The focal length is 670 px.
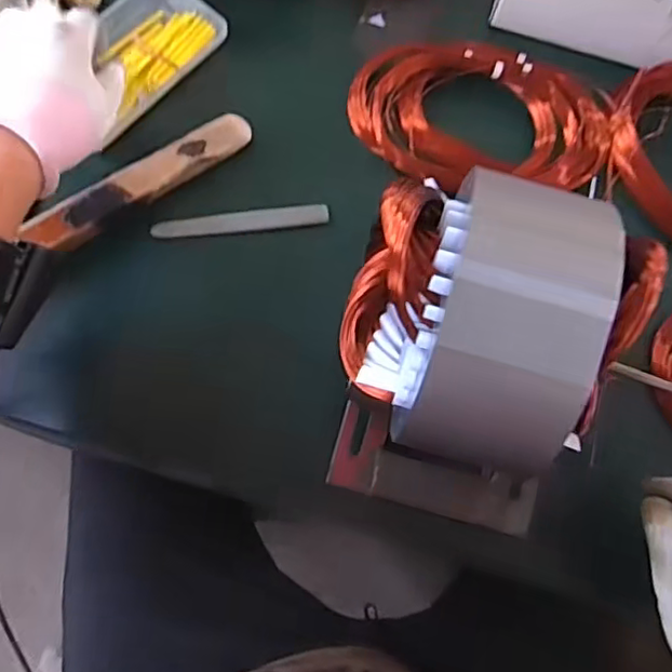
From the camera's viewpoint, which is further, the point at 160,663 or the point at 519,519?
the point at 160,663

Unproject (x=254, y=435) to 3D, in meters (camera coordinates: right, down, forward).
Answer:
(-0.062, 0.076, 0.512)

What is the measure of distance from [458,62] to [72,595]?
0.569m

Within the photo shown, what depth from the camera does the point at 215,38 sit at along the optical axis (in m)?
0.544

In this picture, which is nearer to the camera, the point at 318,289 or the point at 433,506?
the point at 433,506

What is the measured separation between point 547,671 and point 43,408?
0.455 meters

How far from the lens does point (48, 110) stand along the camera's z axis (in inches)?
15.92

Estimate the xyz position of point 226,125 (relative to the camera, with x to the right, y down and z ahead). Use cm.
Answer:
(-8.5, -16.2, 51.7)

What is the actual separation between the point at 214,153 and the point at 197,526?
1.100 ft

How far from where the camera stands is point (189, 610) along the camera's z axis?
584 mm

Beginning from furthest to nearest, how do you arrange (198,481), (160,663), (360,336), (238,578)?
(238,578) → (160,663) → (198,481) → (360,336)

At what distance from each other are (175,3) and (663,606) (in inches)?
22.53

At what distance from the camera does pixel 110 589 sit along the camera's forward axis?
598mm

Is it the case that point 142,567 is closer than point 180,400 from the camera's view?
No

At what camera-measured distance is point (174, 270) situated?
50.2 cm

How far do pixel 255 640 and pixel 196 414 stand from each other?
0.781ft

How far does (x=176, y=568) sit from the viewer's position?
0.601 m

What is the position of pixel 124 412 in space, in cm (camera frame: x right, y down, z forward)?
(-15.3, 5.5, 48.4)

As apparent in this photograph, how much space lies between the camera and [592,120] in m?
0.535

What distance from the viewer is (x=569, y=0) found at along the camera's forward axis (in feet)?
1.797

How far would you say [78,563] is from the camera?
24.45 inches

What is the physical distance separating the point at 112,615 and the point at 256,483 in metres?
0.208

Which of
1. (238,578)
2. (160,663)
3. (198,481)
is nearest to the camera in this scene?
(198,481)
